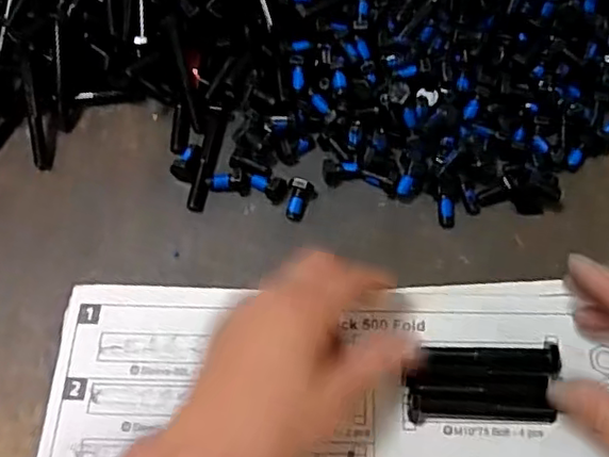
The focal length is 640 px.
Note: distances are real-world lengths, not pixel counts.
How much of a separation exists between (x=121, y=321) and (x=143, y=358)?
0.03m

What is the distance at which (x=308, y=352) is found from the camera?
0.31 m

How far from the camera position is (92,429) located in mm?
370

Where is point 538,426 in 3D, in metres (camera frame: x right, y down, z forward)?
(0.129, 0.109, 0.359)

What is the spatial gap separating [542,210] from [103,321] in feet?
0.95

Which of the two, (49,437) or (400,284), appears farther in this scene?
(400,284)

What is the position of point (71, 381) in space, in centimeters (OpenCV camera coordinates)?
(-13.1, 8.6, 37.8)

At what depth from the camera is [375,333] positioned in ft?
1.25

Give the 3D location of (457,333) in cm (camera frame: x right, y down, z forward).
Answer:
(9.1, 6.2, 38.4)

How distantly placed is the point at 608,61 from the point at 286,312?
307mm

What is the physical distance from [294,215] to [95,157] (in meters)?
0.15

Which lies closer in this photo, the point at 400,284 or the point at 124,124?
the point at 400,284

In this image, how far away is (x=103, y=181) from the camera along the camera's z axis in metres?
0.46

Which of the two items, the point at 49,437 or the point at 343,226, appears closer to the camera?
the point at 49,437

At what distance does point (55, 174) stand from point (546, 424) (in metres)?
0.36

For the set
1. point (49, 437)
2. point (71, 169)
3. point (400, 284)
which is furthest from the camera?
point (71, 169)

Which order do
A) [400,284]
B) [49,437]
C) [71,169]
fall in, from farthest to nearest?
[71,169] > [400,284] > [49,437]

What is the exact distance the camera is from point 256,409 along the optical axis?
0.963ft

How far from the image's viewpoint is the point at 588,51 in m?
0.44

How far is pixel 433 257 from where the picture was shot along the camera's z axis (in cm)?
41.9

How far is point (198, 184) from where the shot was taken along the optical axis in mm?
443

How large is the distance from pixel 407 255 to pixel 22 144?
0.944 ft

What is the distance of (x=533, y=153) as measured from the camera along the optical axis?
0.43 m
